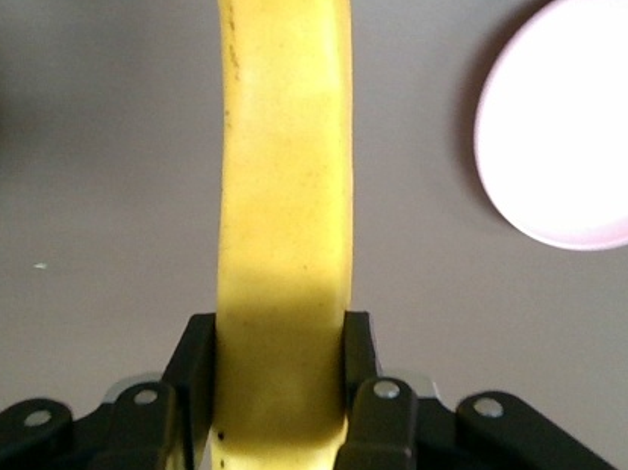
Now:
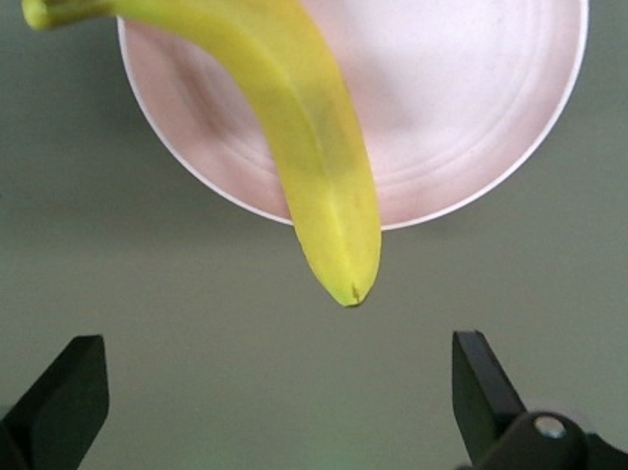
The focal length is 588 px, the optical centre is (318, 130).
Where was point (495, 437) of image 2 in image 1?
on the gripper
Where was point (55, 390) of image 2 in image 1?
on the gripper
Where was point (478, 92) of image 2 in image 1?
out of view
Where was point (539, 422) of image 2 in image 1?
on the gripper
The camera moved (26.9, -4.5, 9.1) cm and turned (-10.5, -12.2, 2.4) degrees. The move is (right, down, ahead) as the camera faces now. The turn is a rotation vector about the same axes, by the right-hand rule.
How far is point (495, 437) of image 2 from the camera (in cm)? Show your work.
Match in image 1: it moves with the camera, so can't triangulate
Estimated depth ≈ 11.3 cm
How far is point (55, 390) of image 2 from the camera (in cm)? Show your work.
Match in image 1: it moves with the camera, so can't triangulate
Estimated depth ≈ 12.0 cm
